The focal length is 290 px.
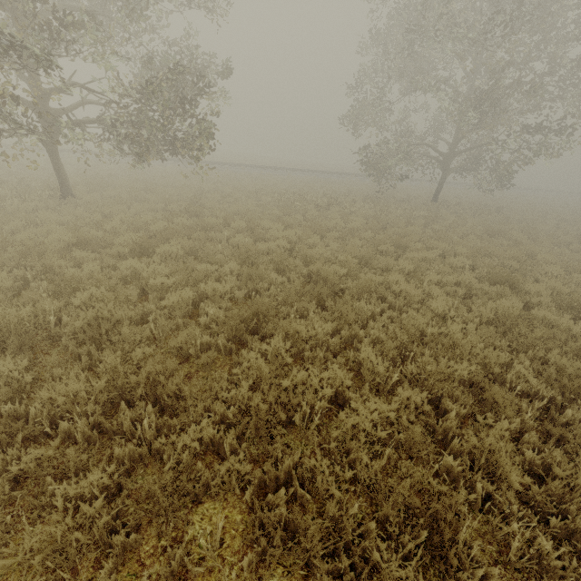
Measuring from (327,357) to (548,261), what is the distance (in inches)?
447

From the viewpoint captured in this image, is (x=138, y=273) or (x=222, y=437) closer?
(x=222, y=437)

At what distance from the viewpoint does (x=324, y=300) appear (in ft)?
22.8

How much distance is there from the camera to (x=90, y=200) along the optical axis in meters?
12.1

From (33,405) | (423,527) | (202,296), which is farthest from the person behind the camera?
(202,296)

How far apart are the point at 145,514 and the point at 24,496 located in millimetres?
1313

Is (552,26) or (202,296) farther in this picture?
(552,26)

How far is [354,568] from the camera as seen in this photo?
2.63 metres

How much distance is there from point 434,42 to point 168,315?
1739 centimetres

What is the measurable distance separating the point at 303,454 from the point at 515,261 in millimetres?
10494

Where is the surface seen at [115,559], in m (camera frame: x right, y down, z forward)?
(-1.48, 2.27, 2.46)

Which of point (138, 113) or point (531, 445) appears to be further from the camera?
point (138, 113)

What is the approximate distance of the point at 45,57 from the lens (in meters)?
6.54

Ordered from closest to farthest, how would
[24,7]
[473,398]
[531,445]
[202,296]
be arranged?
[531,445] → [473,398] → [202,296] → [24,7]

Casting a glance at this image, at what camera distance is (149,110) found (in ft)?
34.2

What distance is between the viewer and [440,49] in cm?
1762

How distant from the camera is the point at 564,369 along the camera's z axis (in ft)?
16.9

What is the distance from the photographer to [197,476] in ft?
9.56

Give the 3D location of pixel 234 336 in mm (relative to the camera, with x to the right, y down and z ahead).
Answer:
(-1016, 834, 5285)

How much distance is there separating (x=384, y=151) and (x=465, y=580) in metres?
21.8

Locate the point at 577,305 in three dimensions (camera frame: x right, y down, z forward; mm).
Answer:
(7306, 381, 7387)
